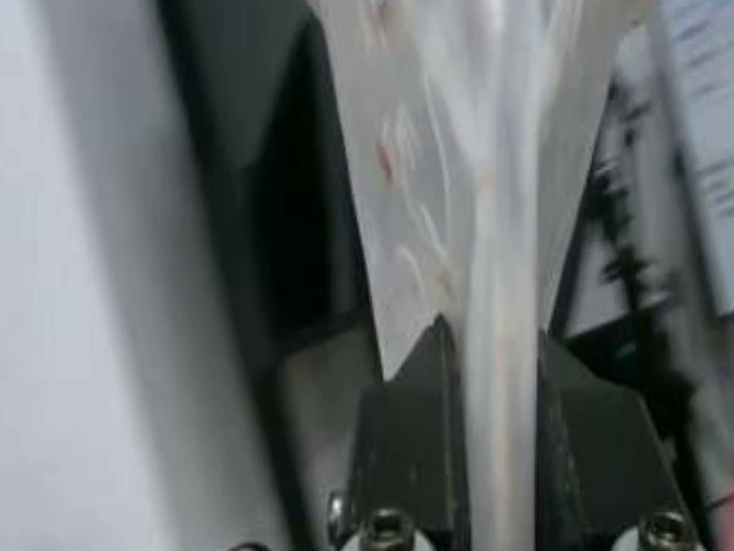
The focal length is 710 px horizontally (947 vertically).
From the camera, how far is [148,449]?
0.84 metres

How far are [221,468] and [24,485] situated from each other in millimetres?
243

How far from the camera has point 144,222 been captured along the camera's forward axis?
0.88 m

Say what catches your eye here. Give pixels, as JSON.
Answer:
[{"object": "squashed clear plastic cup", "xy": [484, 113]}]

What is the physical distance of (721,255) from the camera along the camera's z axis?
2273 millimetres

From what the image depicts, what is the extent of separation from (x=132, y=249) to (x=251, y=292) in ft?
0.46

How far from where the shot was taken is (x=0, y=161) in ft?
2.85

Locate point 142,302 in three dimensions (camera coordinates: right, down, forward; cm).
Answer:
(-26.0, 2.6, 85.4)

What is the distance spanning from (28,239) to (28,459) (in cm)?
20.5

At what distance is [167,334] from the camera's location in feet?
2.88

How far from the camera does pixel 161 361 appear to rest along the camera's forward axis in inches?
33.68

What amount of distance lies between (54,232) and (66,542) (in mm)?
290

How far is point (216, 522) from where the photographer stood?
881 millimetres

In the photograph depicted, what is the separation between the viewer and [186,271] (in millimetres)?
932

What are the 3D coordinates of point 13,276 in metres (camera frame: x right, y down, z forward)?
(-0.416, 0.003, 0.878)
